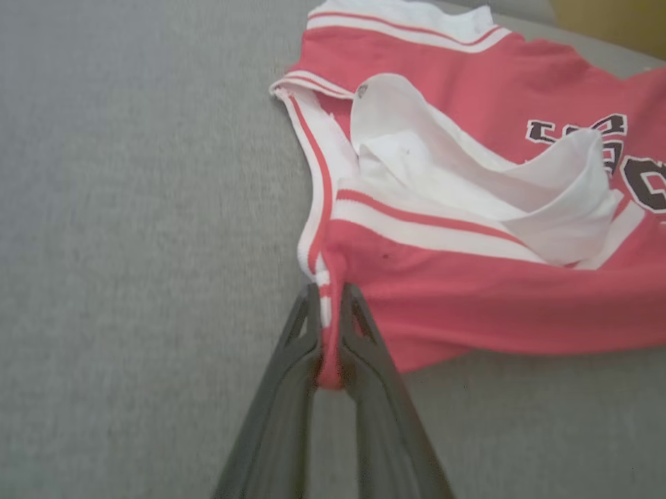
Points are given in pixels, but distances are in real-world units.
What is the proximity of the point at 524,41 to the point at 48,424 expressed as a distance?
34.2 cm

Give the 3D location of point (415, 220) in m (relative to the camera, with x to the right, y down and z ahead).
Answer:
(0.029, -0.011, 0.123)

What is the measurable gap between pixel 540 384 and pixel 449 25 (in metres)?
0.25

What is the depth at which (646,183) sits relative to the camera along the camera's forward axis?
203 millimetres

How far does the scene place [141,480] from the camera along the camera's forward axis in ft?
0.34

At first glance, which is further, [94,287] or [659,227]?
[659,227]

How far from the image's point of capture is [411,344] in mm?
122

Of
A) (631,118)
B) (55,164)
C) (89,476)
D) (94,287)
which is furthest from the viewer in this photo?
(631,118)

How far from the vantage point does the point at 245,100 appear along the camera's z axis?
183mm

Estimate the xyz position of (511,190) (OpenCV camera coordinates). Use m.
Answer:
(0.079, -0.026, 0.151)

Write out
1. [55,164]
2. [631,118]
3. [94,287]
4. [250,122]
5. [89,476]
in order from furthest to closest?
[631,118]
[250,122]
[55,164]
[94,287]
[89,476]

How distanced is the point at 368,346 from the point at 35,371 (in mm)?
112

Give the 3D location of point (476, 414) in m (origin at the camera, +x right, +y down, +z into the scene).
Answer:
(0.057, 0.065, 0.135)

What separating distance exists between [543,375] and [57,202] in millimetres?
218

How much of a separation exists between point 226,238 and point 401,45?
0.572 ft

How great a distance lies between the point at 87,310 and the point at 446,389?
0.452 feet

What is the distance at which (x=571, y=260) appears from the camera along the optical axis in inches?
5.87

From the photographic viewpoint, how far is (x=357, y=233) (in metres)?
0.11

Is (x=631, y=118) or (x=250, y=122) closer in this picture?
(x=250, y=122)

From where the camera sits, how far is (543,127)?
205mm

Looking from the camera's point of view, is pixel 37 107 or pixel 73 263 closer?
pixel 73 263

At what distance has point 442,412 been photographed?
0.436ft

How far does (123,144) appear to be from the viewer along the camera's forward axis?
0.506 feet
